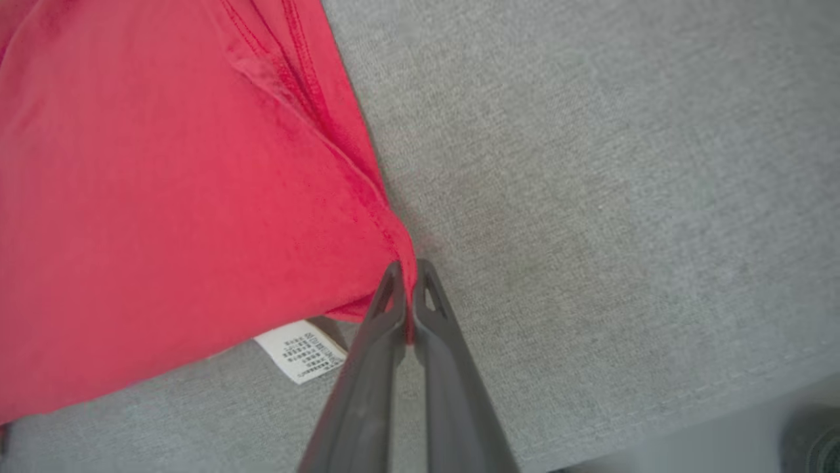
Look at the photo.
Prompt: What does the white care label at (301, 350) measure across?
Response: Approximately 2.9 centimeters.

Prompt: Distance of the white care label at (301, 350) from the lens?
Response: Roughly 12.7 centimeters.

